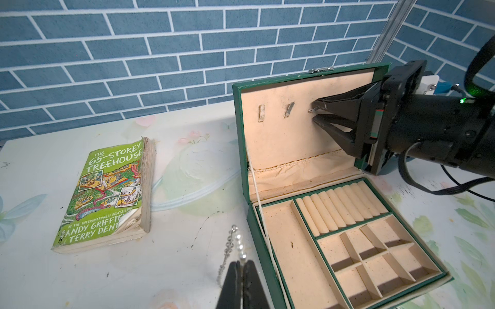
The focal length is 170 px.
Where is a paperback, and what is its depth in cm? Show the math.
Pixel: (107, 195)
Endpoints: (73, 192), (151, 198)
Size in the image = √((151 - 73)² + (198 - 192)²) = 78 px
Actual size ≈ 13.6 cm
Distance = focal length · actual size / size in the image = 170 · 13.6 / 78 = 29.6 cm
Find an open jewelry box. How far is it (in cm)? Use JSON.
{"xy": [253, 222], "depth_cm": 26.9}
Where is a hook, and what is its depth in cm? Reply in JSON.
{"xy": [312, 109], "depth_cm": 24.1}
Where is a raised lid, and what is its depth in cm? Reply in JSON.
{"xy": [281, 138], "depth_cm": 25.3}
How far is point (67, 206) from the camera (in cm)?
32.3
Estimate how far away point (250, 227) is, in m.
0.30
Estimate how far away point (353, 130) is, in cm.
20.5
